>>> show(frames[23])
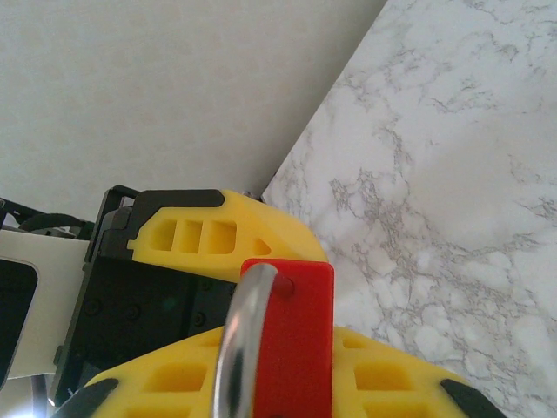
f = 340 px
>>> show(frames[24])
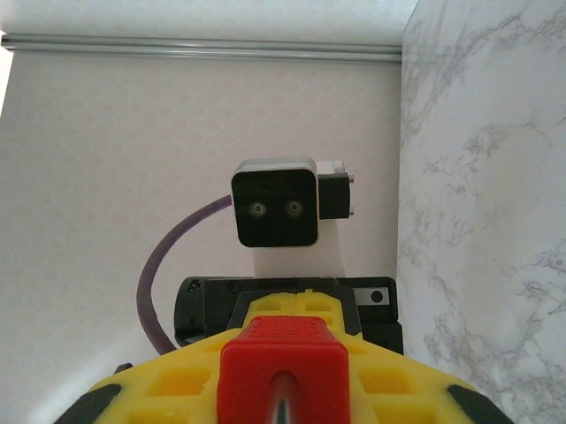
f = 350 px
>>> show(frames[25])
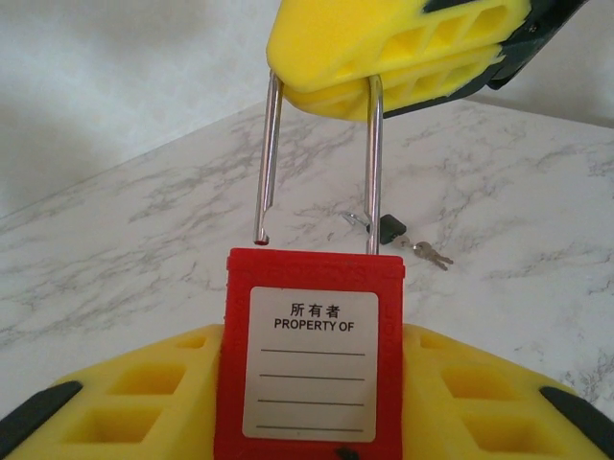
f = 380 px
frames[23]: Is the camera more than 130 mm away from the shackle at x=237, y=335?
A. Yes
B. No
B. No

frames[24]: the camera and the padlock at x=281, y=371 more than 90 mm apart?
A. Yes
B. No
B. No

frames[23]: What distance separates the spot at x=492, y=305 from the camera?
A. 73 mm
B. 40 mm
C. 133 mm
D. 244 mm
D. 244 mm

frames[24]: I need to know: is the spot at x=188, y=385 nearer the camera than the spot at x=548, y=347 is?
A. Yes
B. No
A. Yes

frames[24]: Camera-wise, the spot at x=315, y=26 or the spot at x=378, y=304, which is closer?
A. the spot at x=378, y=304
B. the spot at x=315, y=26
A. the spot at x=378, y=304

